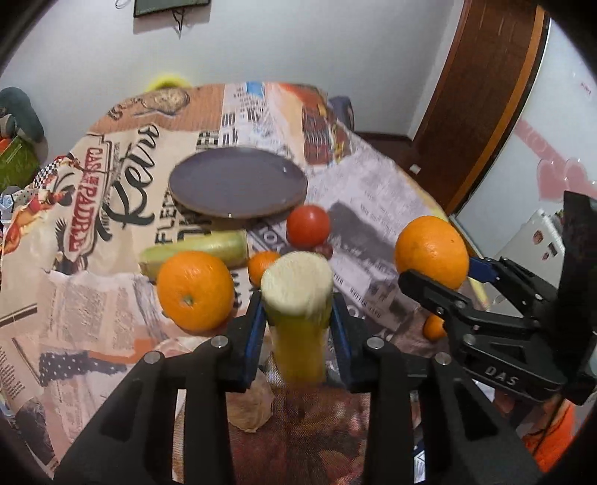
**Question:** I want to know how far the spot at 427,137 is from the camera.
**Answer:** 176.5 cm

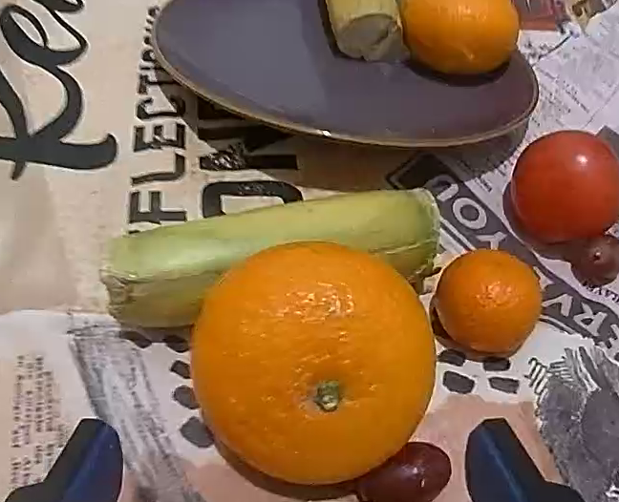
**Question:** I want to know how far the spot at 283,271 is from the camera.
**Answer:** 14.7 cm

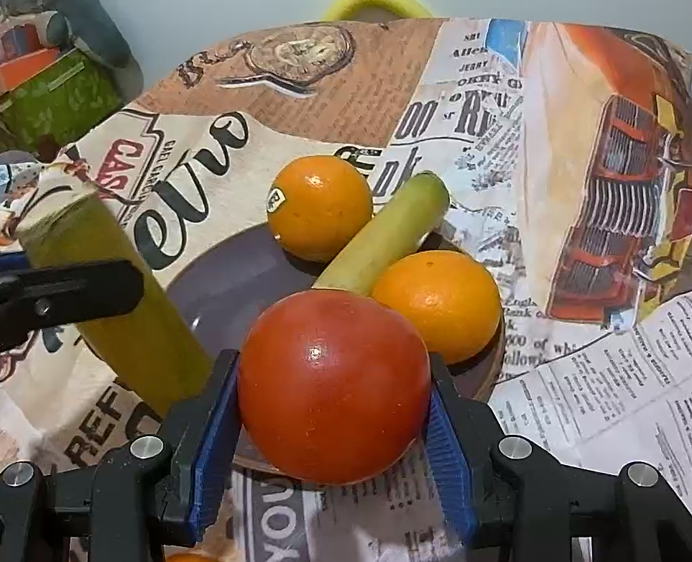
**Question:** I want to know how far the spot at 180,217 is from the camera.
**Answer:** 34.7 cm

